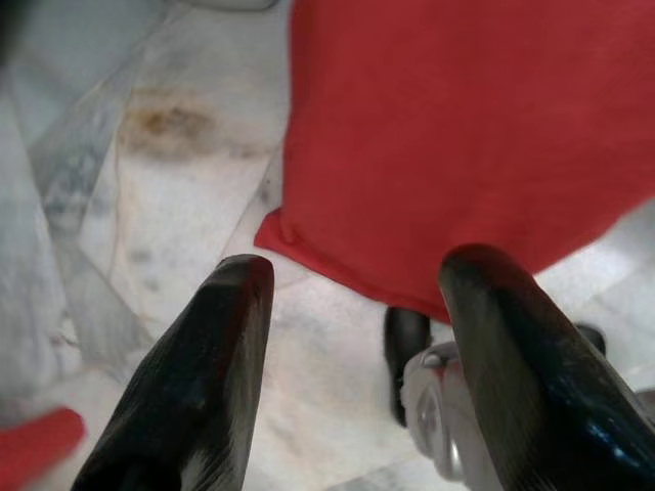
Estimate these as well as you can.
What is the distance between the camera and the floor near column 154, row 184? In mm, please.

It's 658 mm away.

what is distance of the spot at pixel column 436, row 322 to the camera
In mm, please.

Roughly 606 mm.

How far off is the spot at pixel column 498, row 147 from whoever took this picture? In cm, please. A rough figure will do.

30 cm, roughly.

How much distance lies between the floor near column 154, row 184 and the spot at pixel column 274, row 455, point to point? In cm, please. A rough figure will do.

Around 46 cm.

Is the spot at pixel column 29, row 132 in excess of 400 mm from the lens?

yes

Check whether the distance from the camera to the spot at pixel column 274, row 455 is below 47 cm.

no

